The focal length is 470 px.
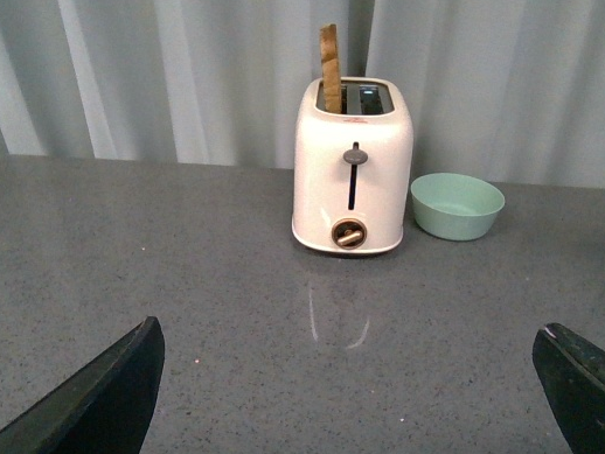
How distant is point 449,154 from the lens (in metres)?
0.74

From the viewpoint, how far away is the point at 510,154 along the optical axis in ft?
2.43

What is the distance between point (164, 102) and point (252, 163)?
0.573 ft

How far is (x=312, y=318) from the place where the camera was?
0.47 metres

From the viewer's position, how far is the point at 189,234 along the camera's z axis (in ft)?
1.99

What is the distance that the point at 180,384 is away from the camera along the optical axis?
1.286 feet

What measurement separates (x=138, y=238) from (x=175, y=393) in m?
0.27

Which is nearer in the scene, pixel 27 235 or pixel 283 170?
pixel 27 235

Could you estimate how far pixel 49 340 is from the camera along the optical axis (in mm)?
438

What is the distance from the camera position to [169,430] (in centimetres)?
35.4

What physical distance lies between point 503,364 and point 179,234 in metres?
0.41

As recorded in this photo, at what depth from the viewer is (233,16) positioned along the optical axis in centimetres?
68.4

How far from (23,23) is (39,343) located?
20.96 inches

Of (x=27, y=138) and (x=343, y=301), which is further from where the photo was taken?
(x=27, y=138)

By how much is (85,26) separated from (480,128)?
602 millimetres

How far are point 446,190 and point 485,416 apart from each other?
37.1 cm

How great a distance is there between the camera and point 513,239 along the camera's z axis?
1.989 feet

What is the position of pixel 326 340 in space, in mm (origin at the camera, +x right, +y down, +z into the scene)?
(23, 107, 440)

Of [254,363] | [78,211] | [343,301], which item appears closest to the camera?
[254,363]

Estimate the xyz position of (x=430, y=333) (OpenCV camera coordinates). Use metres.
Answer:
(0.124, 0.103, 0.450)

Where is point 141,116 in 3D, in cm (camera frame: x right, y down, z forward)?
(-26.8, -18.5, 78.2)

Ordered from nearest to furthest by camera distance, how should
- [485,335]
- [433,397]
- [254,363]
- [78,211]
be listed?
1. [433,397]
2. [254,363]
3. [485,335]
4. [78,211]

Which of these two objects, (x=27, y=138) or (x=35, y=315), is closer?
(x=35, y=315)
